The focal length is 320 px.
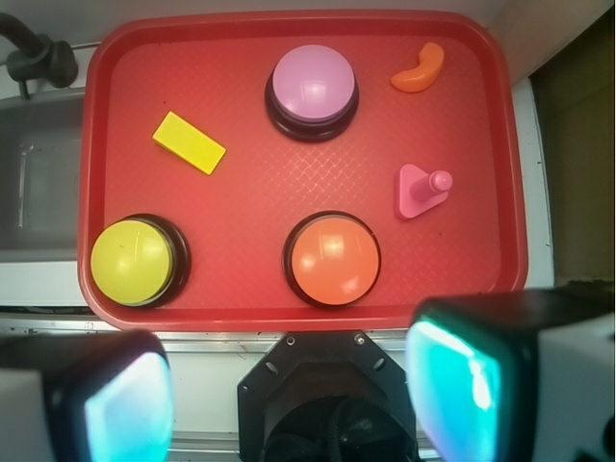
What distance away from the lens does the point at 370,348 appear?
0.274 m

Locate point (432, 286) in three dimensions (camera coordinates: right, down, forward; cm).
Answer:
(13.1, 4.7, 29.3)

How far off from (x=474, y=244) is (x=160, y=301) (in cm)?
29.5

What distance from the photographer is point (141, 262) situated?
25.1 centimetres

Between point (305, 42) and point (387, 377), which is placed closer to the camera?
point (387, 377)

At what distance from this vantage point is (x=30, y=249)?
0.971 ft

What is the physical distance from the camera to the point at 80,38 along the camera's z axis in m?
0.309

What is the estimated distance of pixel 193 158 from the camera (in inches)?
11.43

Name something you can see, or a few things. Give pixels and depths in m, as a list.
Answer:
- pink button (313, 89): 0.272 m

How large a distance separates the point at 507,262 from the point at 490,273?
19mm

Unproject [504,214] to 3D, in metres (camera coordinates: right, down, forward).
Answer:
(0.202, -0.020, 0.293)

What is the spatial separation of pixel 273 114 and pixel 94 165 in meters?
0.174

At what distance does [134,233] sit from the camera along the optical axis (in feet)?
0.833

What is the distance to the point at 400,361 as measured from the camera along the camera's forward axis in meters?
0.285

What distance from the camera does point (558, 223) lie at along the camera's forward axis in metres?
0.299

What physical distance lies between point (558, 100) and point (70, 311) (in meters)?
0.525

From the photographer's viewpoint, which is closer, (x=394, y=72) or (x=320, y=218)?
(x=320, y=218)
